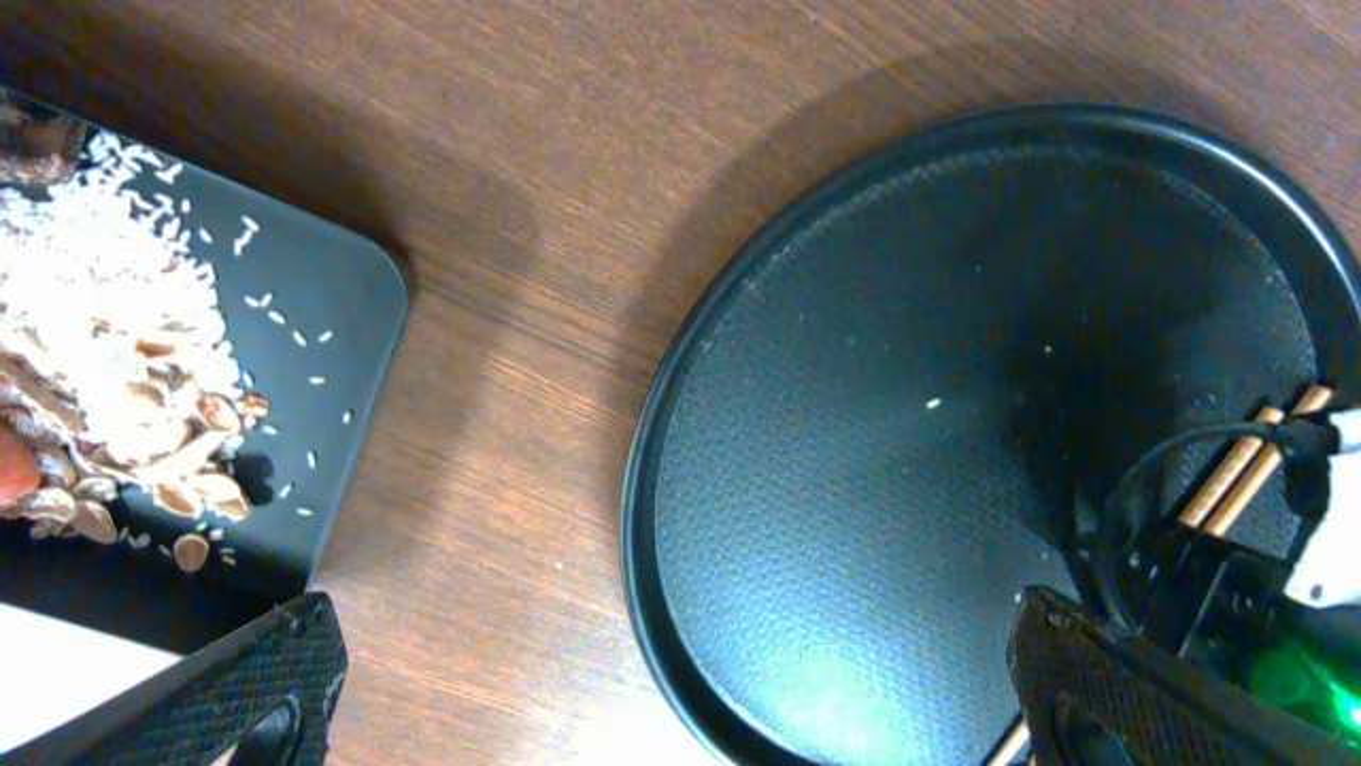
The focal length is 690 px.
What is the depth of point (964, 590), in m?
0.348
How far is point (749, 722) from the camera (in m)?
0.355
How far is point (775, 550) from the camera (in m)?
0.332
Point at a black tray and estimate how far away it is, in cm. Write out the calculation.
Pixel: (1043, 294)
Edges: (666, 695), (1227, 143)
Apparent size = √((1227 − 666)² + (695 − 143)²) = 787 px
Real size ≈ 34.7 cm
Depth = focal length × real size ÷ apparent size = 690 × 34.7 ÷ 787 = 30.4 cm
